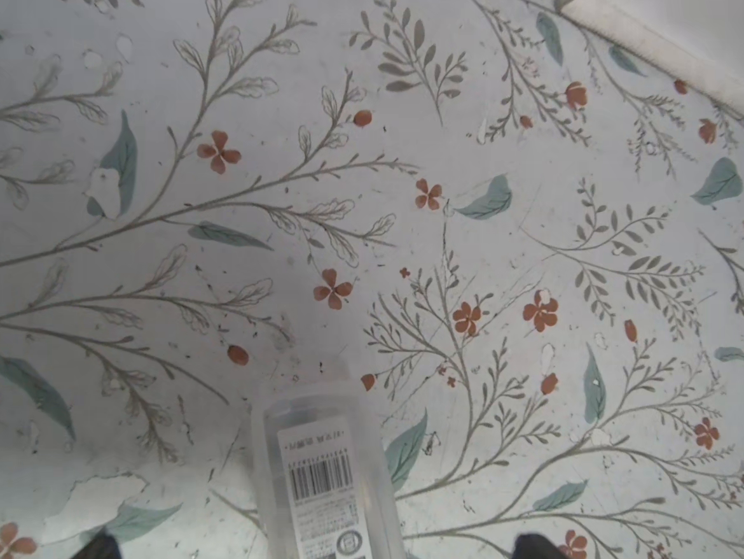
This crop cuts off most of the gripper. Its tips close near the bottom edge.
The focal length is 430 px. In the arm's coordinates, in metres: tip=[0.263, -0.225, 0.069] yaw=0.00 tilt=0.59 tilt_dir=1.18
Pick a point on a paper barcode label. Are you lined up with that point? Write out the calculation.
Paper barcode label: at (318, 476)
Where the gripper would land: (296, 490)
Gap right in the image ~ 0.007 m
Gap up in the image ~ 0.003 m
Image right, in the arm's axes = (cos(yaw), sin(yaw)) = (cos(0.00), sin(0.00)) = (1.000, 0.000)
Image up, in the arm's axes = (-sin(yaw), cos(yaw)) = (0.000, 1.000)
Move = gap right * image right + gap up * image up = 0.007 * (1.000, 0.000) + 0.003 * (0.000, 1.000) = (0.007, 0.003) m
Target = tip + move = (0.263, -0.225) + (0.007, 0.003) = (0.270, -0.222) m
Length of the move = sqrt(0.007**2 + 0.003**2) = 0.008 m
Lined up (within 0.02 m)? 0.008 < 0.02, so yes
